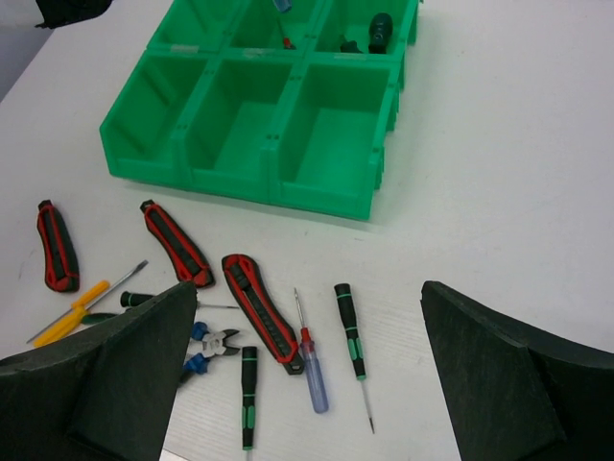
Input: Suppose the image is cut down the middle and the two halves trade places. Would the yellow screwdriver @ (69, 321) then sit in the right-hand half?
Output: Yes
Input: Seen from behind a backlit sign showing this photo, does the yellow screwdriver @ (69, 321) appear to the right or left of the green-black precision screwdriver @ (343, 293)?
Output: Right
